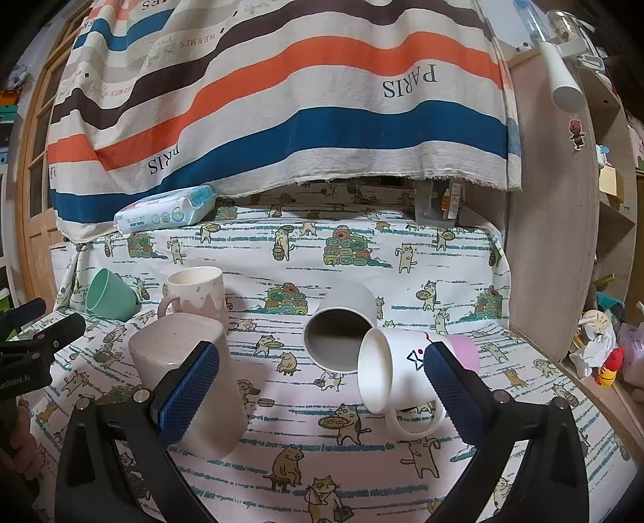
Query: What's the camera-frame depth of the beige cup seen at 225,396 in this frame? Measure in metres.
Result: 0.149 m
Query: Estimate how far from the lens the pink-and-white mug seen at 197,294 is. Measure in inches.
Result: 10.9 in
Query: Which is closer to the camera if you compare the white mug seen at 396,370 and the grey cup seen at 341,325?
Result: The white mug
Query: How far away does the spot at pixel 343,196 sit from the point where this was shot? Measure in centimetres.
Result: 50.7 cm
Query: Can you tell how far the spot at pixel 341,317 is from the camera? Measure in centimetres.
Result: 32.4 cm
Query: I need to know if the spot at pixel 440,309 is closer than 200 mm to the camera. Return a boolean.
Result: False
